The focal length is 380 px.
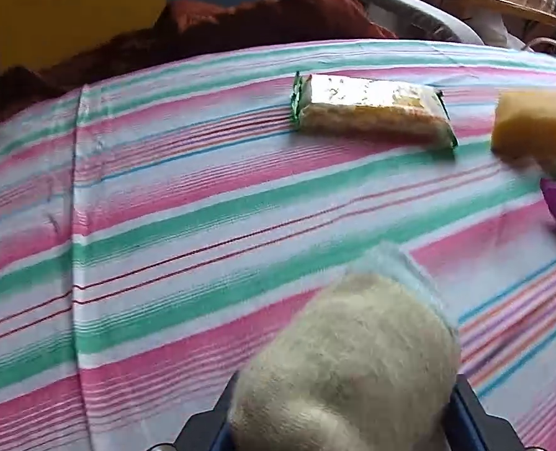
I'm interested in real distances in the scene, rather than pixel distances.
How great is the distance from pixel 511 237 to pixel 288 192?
0.12m

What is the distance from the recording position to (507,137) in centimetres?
22.3

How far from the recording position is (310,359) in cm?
7.9

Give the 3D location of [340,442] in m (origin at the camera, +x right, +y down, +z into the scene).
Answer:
(0.011, 0.043, 0.067)

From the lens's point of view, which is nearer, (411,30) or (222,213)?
(222,213)

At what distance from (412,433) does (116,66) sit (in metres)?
0.65

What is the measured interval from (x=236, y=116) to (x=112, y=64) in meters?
0.46

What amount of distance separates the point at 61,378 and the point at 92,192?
10.3cm

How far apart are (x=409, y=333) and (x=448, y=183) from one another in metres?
0.14

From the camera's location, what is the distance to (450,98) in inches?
10.96

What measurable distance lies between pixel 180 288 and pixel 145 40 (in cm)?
56.9

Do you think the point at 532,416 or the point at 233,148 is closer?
the point at 532,416

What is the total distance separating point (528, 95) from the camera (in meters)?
0.23

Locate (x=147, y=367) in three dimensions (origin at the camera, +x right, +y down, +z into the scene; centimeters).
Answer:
(-4.8, 4.8, 12.3)

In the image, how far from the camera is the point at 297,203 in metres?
0.18

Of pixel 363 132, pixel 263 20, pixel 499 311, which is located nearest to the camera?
pixel 499 311

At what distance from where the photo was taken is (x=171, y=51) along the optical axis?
518mm

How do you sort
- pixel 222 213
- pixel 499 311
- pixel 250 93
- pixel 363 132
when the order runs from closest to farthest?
pixel 499 311 → pixel 222 213 → pixel 363 132 → pixel 250 93

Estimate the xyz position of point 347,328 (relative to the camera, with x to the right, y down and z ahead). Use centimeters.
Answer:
(1.5, 2.3, 8.3)

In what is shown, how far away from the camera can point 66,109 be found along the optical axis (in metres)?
0.26

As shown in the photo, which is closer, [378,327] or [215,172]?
[378,327]

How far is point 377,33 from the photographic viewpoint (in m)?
0.39

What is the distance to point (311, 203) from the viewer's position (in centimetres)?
18.4
